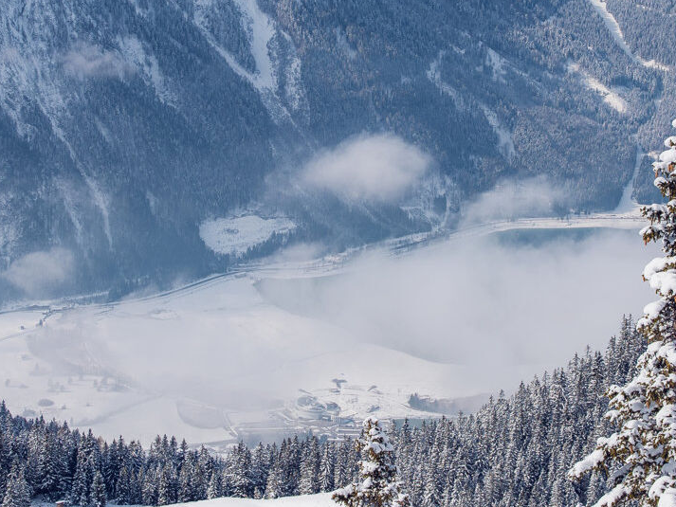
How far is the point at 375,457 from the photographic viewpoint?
54.5 meters

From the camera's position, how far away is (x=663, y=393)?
31.9 meters

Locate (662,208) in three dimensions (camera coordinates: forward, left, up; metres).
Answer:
(31.67, -8.78, 1.20)

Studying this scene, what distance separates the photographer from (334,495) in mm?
56032

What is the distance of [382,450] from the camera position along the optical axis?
2127 inches

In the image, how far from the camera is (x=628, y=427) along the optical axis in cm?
3268

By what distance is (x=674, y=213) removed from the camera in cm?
3165

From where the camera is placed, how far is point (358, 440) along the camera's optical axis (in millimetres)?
55062

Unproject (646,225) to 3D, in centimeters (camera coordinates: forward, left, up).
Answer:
(3265, -861, 79)

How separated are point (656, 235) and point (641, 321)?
2383 millimetres

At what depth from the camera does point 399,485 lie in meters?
56.4

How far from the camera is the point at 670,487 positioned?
3157 centimetres

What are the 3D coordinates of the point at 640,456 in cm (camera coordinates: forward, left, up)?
(3265, -845, -563)
